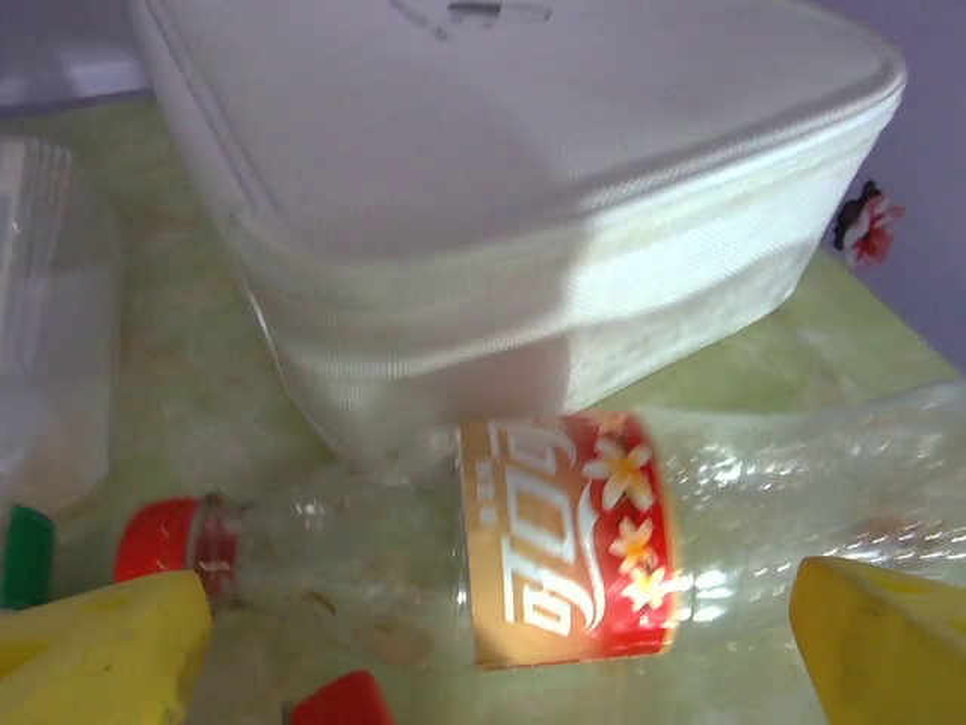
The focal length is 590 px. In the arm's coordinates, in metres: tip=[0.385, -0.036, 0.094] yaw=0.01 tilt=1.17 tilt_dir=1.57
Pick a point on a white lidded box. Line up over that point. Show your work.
White lidded box: at (513, 198)
Going straight down, the gripper lands at: (498, 670)
Offset right in the picture: about 0.006 m
Offset up in the picture: about 0.092 m
Picture right, in the arm's axes = (cos(yaw), sin(yaw)) = (cos(0.01), sin(0.01)) = (1.000, 0.010)
Picture up, in the arm's axes = (-sin(yaw), cos(yaw)) = (-0.010, 1.000)
Move = offset right * picture right + offset up * picture up = 0.006 * (1.000, 0.010) + 0.092 * (-0.010, 1.000) = (0.005, 0.092) m
Target = tip + move = (0.385, -0.036) + (0.005, 0.092) = (0.390, 0.056) m
Distance to move = sqrt(0.005^2 + 0.092^2) = 0.092 m
Lined up to begin with (within 0.02 m)? 0.092 >= 0.02, so no
